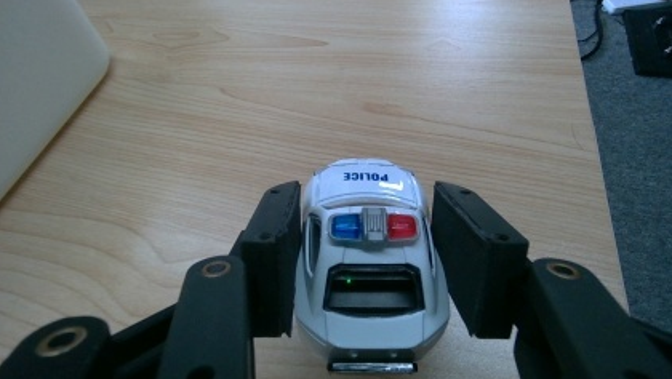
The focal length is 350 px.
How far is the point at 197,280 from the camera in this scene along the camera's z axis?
64 millimetres

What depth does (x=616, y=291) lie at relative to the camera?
0.13 meters

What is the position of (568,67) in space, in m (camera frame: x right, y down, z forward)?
(0.133, -0.069, 0.197)

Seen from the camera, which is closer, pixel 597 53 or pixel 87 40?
pixel 87 40

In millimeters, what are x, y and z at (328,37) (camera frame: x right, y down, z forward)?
(-5, -102, 233)

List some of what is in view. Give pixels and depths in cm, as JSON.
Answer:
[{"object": "small white-and-silver toy police car", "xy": [367, 263], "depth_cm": 7.3}]

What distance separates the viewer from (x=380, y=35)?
228 millimetres

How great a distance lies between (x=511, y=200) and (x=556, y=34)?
129 mm

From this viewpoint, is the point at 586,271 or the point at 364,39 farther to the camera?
the point at 364,39

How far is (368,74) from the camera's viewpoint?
21.0 centimetres

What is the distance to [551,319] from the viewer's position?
58mm

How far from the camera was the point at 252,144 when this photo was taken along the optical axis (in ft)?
0.62

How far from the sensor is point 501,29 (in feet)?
0.72

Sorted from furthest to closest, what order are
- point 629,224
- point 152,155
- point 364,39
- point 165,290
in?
point 629,224 → point 364,39 → point 152,155 → point 165,290

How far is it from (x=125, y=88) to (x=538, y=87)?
0.25 m

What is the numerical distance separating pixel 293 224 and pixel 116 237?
12.7 cm

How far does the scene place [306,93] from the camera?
20.7 centimetres

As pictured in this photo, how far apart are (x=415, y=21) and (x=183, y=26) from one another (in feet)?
0.56
